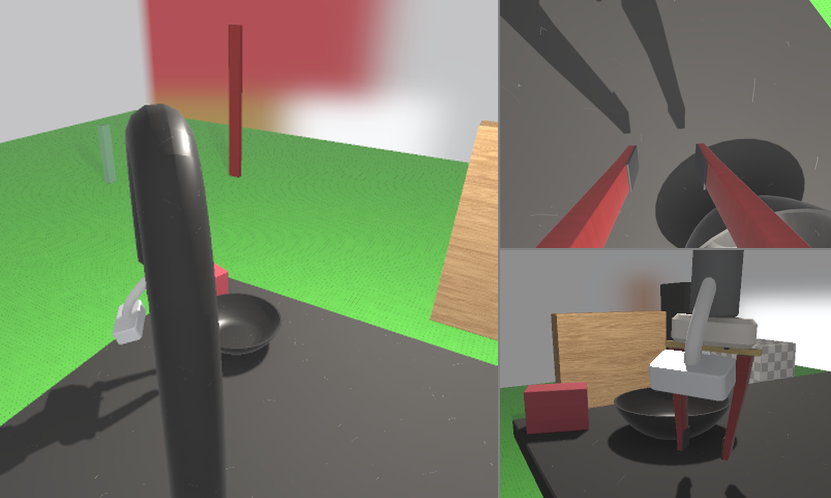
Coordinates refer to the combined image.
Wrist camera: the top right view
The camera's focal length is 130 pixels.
State whether the bowl appears left or right of the gripper. Right.
What's the camera's distance to the bowl, in millimeters? ~133 millimeters.
Do the fingers need to come up or go down in the wrist cam's view to aim at the bowl? Down.
